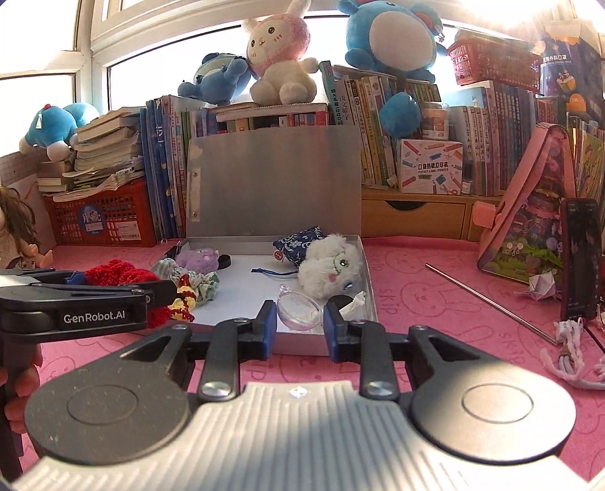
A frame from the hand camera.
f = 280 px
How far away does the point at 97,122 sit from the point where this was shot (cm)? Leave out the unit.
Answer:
43
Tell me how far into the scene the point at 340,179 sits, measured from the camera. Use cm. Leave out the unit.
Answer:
44
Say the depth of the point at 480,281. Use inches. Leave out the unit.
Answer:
14
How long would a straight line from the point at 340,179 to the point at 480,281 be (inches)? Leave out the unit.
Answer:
11
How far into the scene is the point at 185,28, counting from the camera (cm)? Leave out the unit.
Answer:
54
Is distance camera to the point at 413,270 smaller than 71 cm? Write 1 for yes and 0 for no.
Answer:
1
